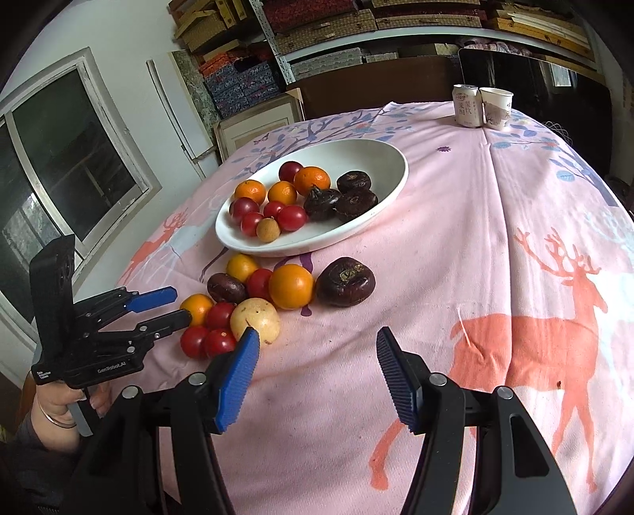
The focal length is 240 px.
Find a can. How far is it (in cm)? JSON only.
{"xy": [468, 105], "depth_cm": 33.5}
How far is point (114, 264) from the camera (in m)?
0.920
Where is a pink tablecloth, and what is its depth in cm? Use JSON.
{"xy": [495, 238], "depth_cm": 18.4}
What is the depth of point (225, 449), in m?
0.130
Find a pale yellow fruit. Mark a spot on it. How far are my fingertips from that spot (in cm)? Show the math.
Where the fingertips would meet: at (320, 337), depth ≈ 12.9 cm
Pale yellow fruit: at (256, 319), depth ≈ 17.6 cm
Forward = object depth - fingertip depth = 17.6 - 12.9 = 4.7 cm
Right of the fingertips ≈ -4.8 cm
Down from the fingertips ≈ 0.0 cm
Distance = √(forward² + right² + down²) = √(4.7² + (-4.8)² + 0.0²) = 6.7 cm
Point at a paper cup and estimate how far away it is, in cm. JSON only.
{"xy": [497, 108], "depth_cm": 29.6}
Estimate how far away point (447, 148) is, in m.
0.322
